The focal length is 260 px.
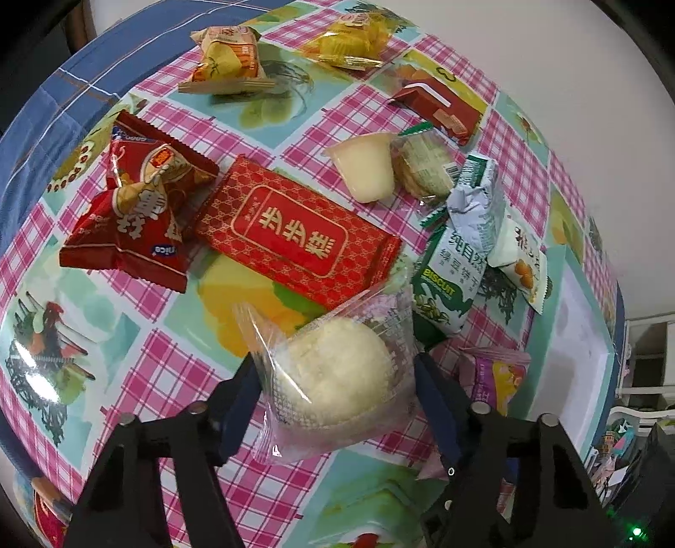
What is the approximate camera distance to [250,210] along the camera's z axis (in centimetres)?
12.9

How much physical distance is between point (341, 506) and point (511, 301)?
211 mm

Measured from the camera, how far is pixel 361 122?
172mm

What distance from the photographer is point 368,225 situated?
148mm

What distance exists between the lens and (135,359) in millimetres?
107

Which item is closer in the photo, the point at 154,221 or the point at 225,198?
the point at 154,221

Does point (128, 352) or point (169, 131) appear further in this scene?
point (169, 131)

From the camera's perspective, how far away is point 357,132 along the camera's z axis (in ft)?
0.556

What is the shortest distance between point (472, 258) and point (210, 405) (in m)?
0.162

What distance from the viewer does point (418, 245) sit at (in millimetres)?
170

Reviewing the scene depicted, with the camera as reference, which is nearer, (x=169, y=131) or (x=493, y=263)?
(x=169, y=131)

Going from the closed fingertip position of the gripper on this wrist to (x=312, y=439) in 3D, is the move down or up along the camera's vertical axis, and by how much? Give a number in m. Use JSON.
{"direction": "down", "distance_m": 0.029}

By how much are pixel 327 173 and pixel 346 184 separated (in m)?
0.019

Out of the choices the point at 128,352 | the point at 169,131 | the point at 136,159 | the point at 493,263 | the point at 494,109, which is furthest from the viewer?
the point at 494,109

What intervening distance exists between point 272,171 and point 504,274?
201 mm

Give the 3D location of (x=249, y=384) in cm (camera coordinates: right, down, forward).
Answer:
(-3.4, 3.7, 9.2)

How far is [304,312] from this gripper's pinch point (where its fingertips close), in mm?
30

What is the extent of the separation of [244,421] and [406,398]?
0.069 meters

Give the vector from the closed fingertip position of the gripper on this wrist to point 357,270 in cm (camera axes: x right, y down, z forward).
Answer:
(1.2, -4.5, 1.2)

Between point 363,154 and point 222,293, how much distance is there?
0.108 meters

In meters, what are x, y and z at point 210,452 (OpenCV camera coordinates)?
(-0.036, 0.047, 0.057)

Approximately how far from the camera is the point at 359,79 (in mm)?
179

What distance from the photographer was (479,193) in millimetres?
138

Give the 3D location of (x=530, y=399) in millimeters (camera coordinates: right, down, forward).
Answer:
(154, 87, 150)

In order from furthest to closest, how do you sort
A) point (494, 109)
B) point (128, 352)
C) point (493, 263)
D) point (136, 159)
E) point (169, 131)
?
point (494, 109) → point (493, 263) → point (169, 131) → point (128, 352) → point (136, 159)

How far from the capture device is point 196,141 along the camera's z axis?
0.439ft

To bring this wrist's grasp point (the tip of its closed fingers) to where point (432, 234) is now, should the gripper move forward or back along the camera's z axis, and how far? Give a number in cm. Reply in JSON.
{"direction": "forward", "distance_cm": 2.7}
